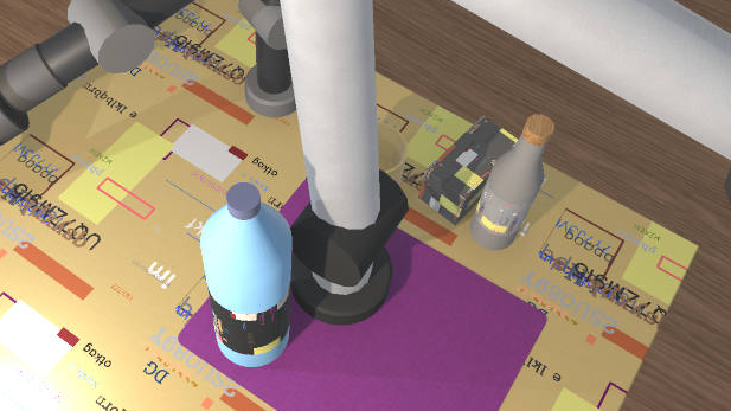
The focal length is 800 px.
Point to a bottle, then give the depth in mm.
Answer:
[512, 187], 938 mm

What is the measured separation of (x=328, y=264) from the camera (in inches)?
34.34

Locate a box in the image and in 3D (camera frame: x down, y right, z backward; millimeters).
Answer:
(465, 169), at (-46, 127, -1039)

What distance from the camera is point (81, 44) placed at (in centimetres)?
78.7

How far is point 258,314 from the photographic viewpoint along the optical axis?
818mm

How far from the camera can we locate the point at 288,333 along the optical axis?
95.0 centimetres

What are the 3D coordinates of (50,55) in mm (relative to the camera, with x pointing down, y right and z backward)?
(-151, -316, -786)

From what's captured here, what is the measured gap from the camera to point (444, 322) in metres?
0.998

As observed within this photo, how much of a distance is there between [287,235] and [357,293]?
0.742 feet

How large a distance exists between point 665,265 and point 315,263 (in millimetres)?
479

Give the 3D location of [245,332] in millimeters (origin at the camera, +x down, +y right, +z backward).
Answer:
(135, -127, -854)

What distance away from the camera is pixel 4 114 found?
779mm

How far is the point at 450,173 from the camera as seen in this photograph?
40.72 inches

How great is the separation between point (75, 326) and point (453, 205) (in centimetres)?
49.2

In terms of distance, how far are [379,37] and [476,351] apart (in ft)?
4.821

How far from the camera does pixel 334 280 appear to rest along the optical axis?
894mm
